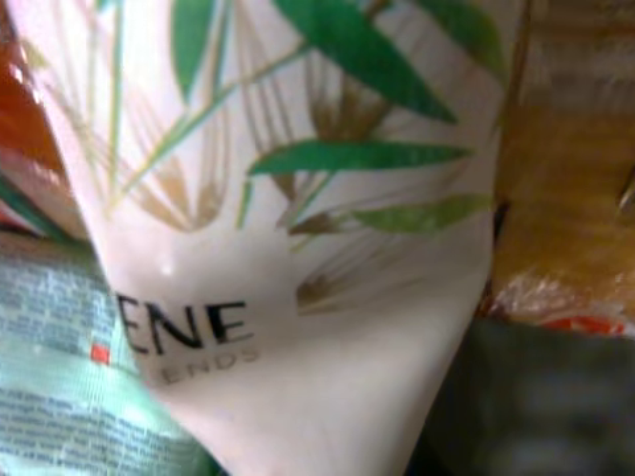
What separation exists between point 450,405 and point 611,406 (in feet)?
0.152

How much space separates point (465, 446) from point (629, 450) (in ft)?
0.156

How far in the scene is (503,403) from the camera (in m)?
0.126

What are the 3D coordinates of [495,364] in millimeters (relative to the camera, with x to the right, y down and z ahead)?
(52, 37, 123)

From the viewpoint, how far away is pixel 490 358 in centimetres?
12.3

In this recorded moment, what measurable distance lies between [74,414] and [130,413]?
0.015 metres

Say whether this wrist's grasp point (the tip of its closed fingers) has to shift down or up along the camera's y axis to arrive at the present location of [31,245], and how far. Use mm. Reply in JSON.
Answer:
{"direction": "up", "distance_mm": 32}

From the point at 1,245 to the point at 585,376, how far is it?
0.534 ft

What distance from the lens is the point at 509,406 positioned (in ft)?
0.412

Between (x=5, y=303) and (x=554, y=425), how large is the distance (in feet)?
0.514

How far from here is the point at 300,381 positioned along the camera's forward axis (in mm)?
72

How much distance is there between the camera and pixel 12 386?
11.4 cm

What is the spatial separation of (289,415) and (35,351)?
80 millimetres

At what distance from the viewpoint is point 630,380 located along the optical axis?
0.117 m

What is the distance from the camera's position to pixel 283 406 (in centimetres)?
7.2

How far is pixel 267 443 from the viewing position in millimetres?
73

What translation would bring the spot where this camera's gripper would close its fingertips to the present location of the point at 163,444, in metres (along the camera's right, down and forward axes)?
(-0.045, 0.020, 0.019)

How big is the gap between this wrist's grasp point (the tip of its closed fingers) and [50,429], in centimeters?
7.8

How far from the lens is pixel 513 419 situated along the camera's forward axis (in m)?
0.126

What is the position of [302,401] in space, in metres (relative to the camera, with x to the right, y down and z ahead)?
(-0.002, 0.027, 0.072)

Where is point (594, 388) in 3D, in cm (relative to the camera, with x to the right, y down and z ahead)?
(8.1, 4.4, 12.0)

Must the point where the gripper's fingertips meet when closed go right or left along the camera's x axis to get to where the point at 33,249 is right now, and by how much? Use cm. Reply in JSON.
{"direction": "left", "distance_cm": 7.8}
